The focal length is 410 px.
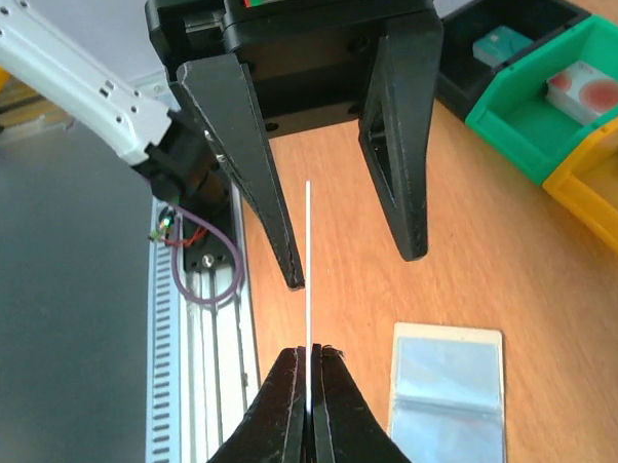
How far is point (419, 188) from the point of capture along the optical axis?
0.132 meters

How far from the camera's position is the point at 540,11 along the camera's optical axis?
509 millimetres

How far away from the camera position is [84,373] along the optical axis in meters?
0.481

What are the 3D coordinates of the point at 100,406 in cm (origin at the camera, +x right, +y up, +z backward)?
(-23.9, -20.0, -45.9)

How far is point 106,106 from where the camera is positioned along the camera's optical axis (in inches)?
14.91

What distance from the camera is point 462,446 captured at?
36.6 centimetres

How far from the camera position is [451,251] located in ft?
1.493

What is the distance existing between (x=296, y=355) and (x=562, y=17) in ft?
1.924

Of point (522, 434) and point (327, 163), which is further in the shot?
point (327, 163)

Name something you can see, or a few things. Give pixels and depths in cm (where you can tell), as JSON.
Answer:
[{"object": "green bin", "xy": [525, 111], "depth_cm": 51.3}, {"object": "card", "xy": [307, 260]}]

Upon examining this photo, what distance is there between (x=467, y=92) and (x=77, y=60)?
458 mm

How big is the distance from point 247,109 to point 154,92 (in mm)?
652

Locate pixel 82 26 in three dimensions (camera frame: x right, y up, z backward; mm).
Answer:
(-350, 318, -610)

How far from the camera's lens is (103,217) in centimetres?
58.9

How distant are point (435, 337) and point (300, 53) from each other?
35.3 cm

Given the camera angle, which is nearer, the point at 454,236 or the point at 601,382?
the point at 601,382

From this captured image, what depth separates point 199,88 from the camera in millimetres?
123

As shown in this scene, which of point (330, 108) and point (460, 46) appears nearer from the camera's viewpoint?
point (330, 108)
